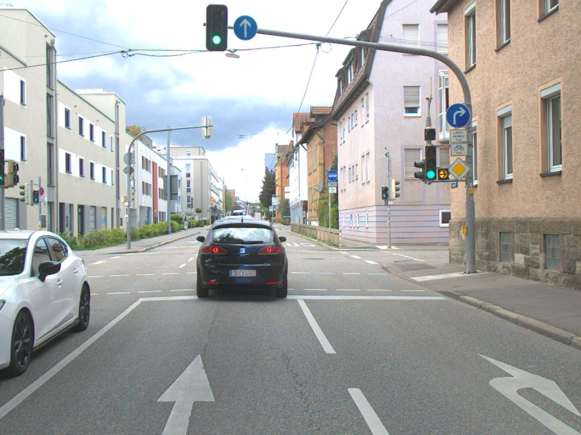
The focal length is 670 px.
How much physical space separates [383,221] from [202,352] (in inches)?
985

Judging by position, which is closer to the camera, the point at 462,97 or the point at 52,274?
the point at 52,274

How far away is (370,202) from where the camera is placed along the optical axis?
33559mm

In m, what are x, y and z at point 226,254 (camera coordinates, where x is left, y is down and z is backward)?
(1.14, 0.62, -11.91)

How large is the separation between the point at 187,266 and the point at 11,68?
19439 mm

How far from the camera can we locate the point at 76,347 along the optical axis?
8207 mm

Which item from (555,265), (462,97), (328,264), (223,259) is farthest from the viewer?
(328,264)

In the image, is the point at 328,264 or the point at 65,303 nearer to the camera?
the point at 65,303

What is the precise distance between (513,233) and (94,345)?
408 inches

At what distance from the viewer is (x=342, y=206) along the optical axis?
1712 inches

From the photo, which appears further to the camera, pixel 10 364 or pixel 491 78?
pixel 491 78

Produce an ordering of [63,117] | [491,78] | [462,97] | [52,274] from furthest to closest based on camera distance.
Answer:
[63,117]
[462,97]
[491,78]
[52,274]

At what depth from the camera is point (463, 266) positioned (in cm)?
1848

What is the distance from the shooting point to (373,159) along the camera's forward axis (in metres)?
32.3

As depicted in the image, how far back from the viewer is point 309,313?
1075cm

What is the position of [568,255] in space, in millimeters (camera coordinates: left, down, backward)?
(-5192, 682, -12717)

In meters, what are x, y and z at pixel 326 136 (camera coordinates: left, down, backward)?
(-3.06, -6.54, -56.86)

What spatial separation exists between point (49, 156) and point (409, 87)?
74.4 ft

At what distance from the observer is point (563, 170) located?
12.9 metres

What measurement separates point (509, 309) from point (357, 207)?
27.0 metres

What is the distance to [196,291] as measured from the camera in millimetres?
13863

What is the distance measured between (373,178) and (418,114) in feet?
11.8

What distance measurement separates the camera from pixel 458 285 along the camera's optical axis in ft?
48.0
